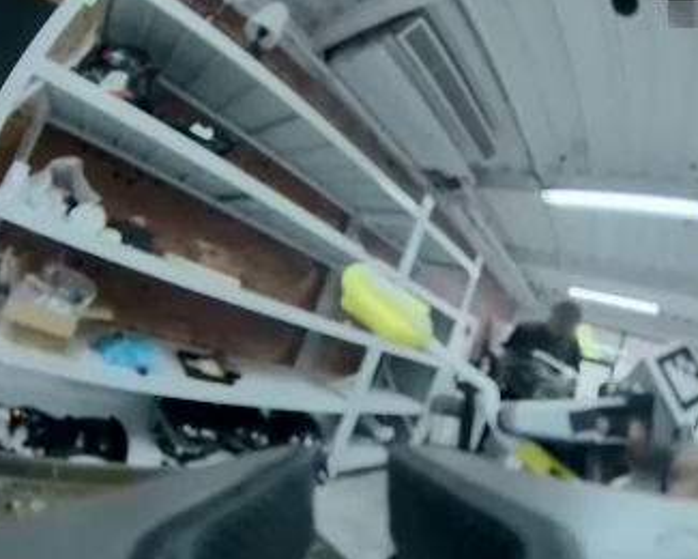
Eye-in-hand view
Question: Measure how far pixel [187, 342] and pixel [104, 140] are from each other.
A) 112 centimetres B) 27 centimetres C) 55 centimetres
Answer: A) 112 centimetres

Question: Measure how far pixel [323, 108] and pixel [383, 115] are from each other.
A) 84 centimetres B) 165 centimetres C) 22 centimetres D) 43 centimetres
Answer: D) 43 centimetres

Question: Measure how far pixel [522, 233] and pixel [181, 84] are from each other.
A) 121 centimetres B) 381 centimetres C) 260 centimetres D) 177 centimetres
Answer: B) 381 centimetres

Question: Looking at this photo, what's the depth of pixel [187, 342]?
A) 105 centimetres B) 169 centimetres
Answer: B) 169 centimetres

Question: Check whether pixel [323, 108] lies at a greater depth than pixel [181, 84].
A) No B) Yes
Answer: B) Yes

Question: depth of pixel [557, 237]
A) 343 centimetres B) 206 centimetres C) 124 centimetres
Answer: A) 343 centimetres

